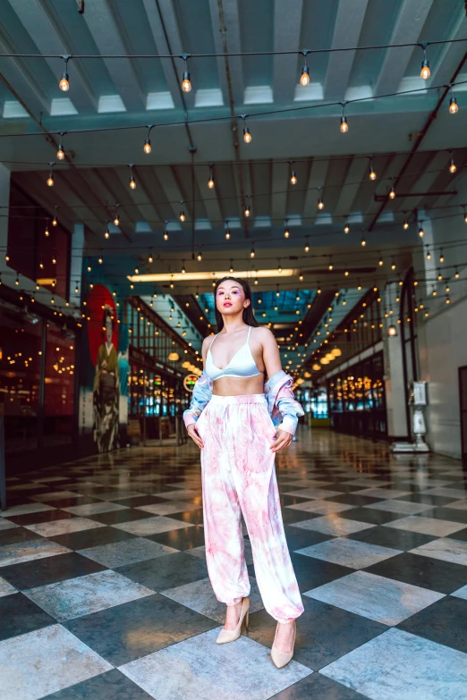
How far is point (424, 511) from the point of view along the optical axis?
14.0ft

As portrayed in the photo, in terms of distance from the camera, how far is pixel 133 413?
14.5m

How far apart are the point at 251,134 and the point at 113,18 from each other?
2247mm

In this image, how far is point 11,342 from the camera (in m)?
7.50

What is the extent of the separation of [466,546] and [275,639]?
1.98m

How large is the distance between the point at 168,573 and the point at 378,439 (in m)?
13.3

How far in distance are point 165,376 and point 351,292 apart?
857 centimetres

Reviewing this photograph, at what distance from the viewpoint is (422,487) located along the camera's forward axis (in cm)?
567

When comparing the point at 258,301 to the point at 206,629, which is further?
the point at 258,301

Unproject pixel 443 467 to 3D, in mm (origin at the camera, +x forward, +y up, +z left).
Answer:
(7785, -1895, -3393)

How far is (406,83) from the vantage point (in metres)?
5.80

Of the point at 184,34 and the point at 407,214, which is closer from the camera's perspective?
the point at 184,34

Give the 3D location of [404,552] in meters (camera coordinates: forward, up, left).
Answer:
(3.03, -1.28, -1.08)

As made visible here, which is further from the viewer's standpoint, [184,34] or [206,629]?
[184,34]

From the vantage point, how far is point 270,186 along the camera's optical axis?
855cm

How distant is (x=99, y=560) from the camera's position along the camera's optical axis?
2.94 m

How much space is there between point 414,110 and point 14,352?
666cm

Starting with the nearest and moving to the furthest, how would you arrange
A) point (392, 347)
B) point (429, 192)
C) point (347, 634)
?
point (347, 634)
point (429, 192)
point (392, 347)

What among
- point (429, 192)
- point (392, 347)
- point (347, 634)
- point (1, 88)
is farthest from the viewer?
point (392, 347)

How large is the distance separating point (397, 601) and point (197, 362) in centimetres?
2478

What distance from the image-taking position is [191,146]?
660 centimetres

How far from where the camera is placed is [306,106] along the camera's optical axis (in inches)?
215

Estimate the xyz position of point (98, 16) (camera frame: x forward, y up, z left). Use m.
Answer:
(4.65, 3.23, 1.30)
